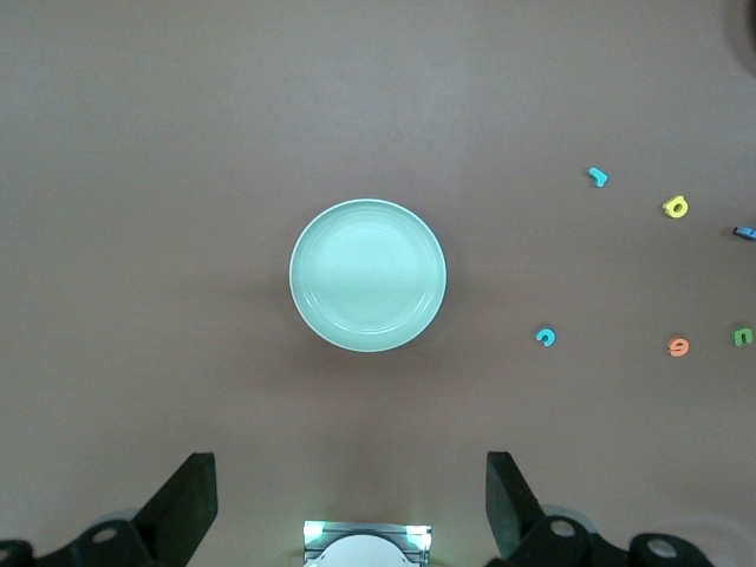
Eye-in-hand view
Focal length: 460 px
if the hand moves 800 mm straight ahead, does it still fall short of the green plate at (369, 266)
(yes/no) No
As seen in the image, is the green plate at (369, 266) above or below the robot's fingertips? Above
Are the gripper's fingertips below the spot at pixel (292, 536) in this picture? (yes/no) No
